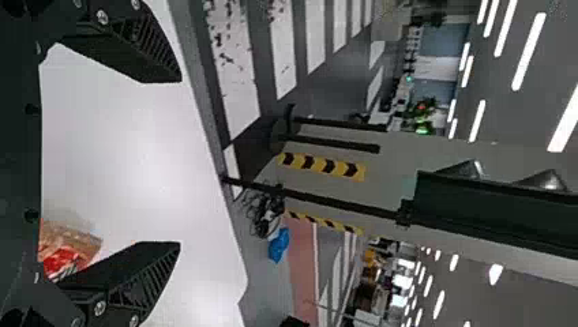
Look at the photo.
The camera sees pixel (194, 79) at a depth of 1.56m.
For pixel (496, 32) versus pixel (431, 245), closer to the camera is pixel (431, 245).
The z-distance from the camera to pixel (267, 304) is 3.07m.
